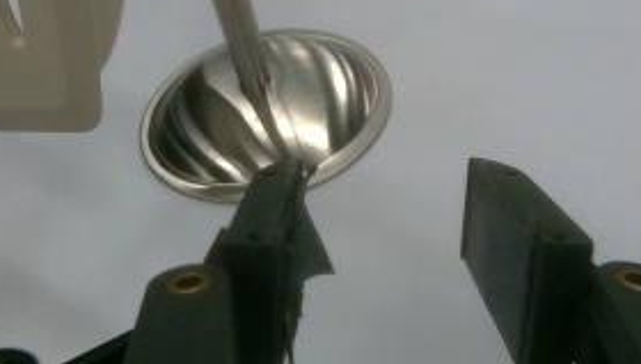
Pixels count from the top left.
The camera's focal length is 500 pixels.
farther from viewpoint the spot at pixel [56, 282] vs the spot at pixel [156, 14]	the spot at pixel [156, 14]
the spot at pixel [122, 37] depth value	37.1 cm
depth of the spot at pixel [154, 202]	26.3 cm
